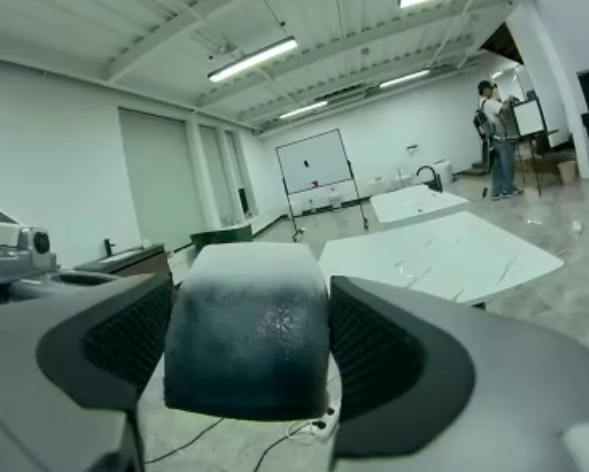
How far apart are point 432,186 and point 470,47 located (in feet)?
12.522

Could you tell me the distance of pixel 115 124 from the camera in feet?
7.217

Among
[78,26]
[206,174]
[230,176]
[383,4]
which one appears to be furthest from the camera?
[230,176]

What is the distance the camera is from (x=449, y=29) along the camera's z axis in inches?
115.47

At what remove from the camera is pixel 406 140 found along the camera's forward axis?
4964 millimetres

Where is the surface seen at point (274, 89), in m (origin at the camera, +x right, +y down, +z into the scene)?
(-0.315, -2.666, 3.887)

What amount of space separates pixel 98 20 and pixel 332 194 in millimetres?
5050

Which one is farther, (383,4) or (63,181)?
(383,4)

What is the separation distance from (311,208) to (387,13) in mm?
4069

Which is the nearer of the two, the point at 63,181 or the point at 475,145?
the point at 63,181

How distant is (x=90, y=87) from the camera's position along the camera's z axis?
1.812 m

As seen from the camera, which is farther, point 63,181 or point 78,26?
point 63,181

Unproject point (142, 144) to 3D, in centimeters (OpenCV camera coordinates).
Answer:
(-213.4, -118.6, 279.9)

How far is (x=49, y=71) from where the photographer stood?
129.9 cm

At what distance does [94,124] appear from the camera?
192.9 centimetres

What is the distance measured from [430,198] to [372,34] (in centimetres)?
253.0

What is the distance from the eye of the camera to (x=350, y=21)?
2.397 m

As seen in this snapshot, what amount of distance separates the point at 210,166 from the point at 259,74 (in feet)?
6.411

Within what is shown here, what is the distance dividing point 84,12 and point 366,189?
5.677 metres

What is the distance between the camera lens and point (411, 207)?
2.331 meters

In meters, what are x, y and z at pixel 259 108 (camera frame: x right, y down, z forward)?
(-0.678, -2.602, 4.484)

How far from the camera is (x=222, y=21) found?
1780mm

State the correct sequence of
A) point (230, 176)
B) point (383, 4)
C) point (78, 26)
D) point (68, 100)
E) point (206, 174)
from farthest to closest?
point (230, 176) → point (206, 174) → point (383, 4) → point (68, 100) → point (78, 26)
